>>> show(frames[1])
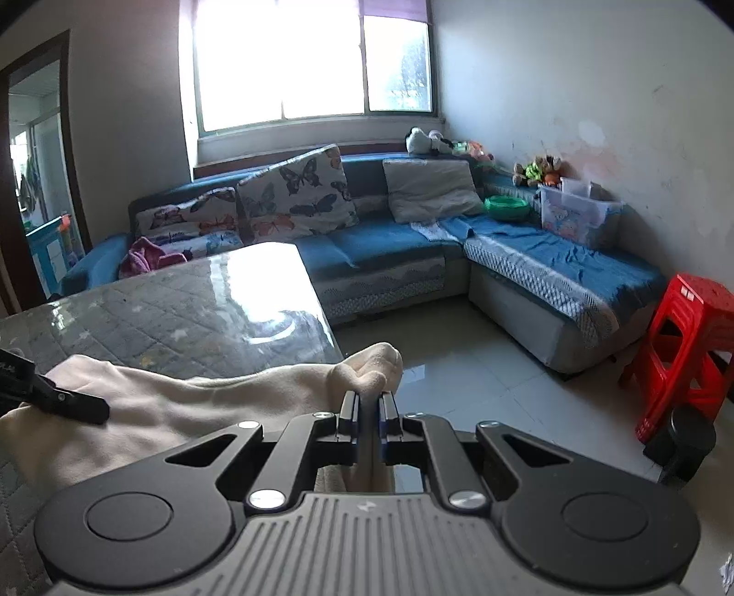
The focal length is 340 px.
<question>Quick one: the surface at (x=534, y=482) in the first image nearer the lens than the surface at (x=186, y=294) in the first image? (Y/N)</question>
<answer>Y</answer>
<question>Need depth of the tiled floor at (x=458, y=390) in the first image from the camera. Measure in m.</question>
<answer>1.23m or so.</answer>
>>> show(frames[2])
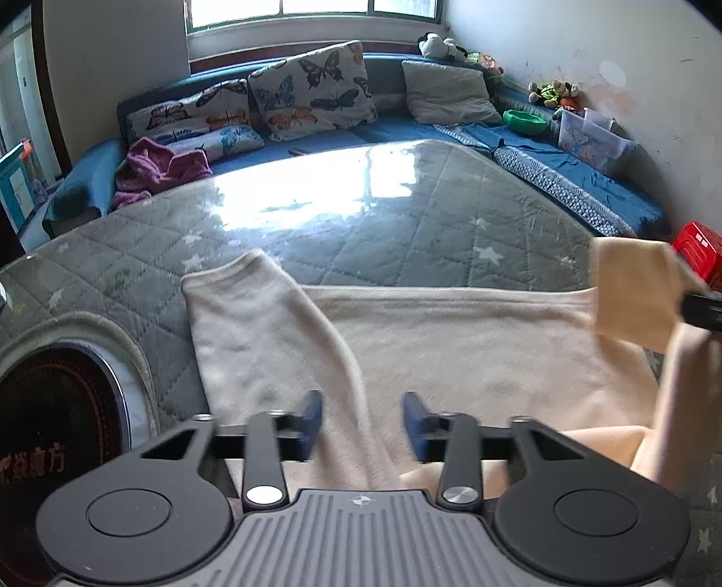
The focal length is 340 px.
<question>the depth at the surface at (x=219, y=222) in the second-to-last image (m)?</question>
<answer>I'd estimate 1.73m.</answer>
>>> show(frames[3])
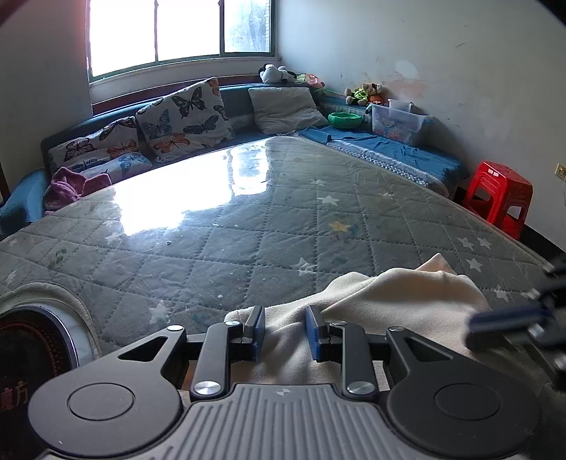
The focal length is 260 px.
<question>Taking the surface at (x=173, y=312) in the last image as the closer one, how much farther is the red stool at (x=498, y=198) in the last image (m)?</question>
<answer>Roughly 0.83m farther from the camera.</answer>
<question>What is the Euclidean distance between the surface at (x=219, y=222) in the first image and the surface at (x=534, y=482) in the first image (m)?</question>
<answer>I'd say 1.97m.</answer>
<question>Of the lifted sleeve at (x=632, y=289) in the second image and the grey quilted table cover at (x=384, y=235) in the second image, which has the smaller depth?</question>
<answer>The lifted sleeve is closer to the camera.</answer>
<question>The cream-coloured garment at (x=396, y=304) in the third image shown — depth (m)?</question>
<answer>Roughly 0.18m from the viewpoint.</answer>
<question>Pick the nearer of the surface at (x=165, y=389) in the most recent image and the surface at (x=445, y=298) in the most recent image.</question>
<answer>The surface at (x=165, y=389) in the most recent image is closer.</answer>
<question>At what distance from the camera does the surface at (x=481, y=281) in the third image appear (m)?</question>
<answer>The depth is 0.22m.</answer>
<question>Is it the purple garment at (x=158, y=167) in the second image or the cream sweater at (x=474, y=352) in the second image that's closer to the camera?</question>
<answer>It looks like the cream sweater is nearer.</answer>
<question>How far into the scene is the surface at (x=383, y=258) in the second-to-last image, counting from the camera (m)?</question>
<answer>The surface at (x=383, y=258) in the second-to-last image sits about 0.29m away.</answer>
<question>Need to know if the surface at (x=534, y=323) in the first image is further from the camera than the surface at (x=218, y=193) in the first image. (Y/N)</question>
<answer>N</answer>
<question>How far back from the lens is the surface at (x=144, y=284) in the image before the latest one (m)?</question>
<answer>About 0.27m from the camera.</answer>
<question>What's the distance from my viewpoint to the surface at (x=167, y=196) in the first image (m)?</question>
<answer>1.69m.</answer>
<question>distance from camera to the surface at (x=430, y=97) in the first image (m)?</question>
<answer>It's 2.70m away.</answer>
